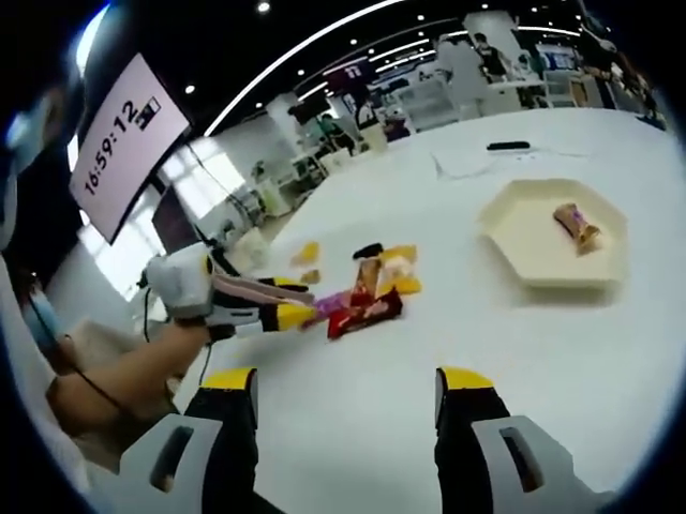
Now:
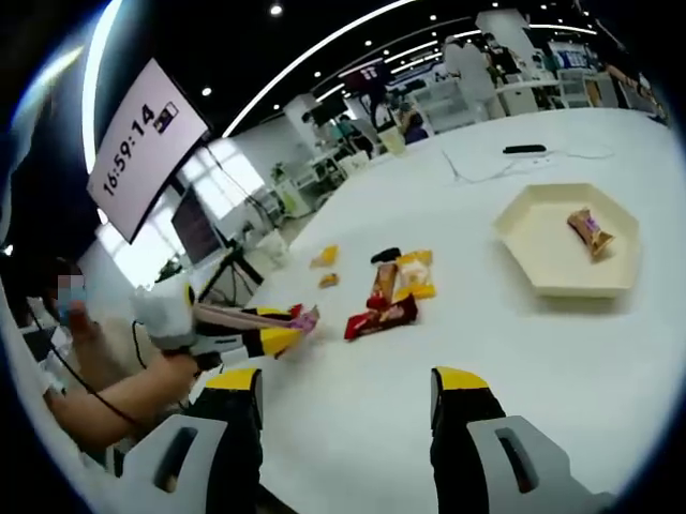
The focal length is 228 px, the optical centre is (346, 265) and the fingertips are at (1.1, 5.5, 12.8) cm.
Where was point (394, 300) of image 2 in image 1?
[378, 295]
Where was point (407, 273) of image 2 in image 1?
[390, 268]
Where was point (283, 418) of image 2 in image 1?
[269, 413]
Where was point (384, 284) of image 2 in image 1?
[367, 279]
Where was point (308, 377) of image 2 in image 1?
[292, 374]
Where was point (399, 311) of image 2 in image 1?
[383, 306]
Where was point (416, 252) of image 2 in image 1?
[399, 247]
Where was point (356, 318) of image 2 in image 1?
[339, 315]
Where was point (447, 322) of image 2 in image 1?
[432, 317]
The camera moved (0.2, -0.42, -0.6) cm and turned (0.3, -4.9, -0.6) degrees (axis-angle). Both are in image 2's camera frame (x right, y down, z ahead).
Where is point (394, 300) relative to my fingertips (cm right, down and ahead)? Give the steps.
In image 1: (378, 295)
Lens distortion: small
Corrected for the turn = (378, 295) rotated by (-0.3, 4.9, 0.6) degrees = (398, 297)
Disparity in x = 398 - 394 = 4 px, too small to triangulate
Depth ~ 27.2 cm
Right of the camera ~ 5.9 cm
Down from the camera ~ 4.3 cm
From the fingertips = (right, down, depth) - fingertips = (5.9, 4.3, 27.2) - (1.1, 5.5, 12.8) = (4.8, -1.2, 14.4) cm
Would closing now pinch that exact spot? no
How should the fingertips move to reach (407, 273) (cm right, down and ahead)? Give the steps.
In image 1: (390, 268)
Lens distortion: small
Corrected for the turn = (390, 268) rotated by (-0.3, 4.9, 0.6) degrees = (411, 270)
Disparity in x = 411 - 407 = 4 px, too small to triangulate
Depth ~ 28.8 cm
Right of the camera ~ 7.9 cm
Down from the camera ~ 1.1 cm
From the fingertips = (right, down, depth) - fingertips = (7.9, 1.1, 28.8) - (1.1, 5.5, 12.8) = (6.8, -4.4, 16.0) cm
Would closing now pinch that exact spot? no
